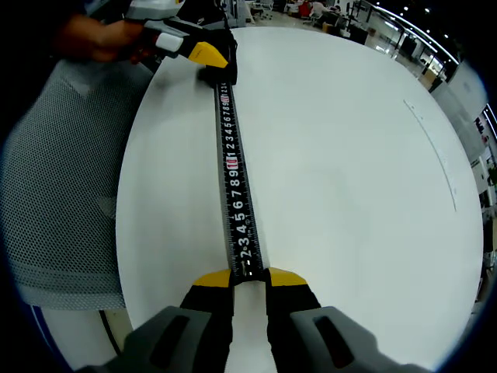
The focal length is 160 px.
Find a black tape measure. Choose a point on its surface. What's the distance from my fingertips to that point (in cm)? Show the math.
Where the fingertips would meet: at (255, 267), depth ≈ 12.5 cm
Black tape measure: at (245, 259), depth ≈ 11.2 cm
Ahead = object depth - fingertip depth = 11.2 - 12.5 = -1.3 cm
Right of the fingertips ≈ -0.8 cm
Down from the fingertips ≈ -1.3 cm
Straight-line distance = √(ahead² + right² + down²) = √((-1.3)² + (-0.8)² + (-1.3)²) = 2.0 cm
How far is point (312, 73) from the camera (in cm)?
22.1
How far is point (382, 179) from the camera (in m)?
0.151
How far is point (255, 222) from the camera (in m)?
0.126
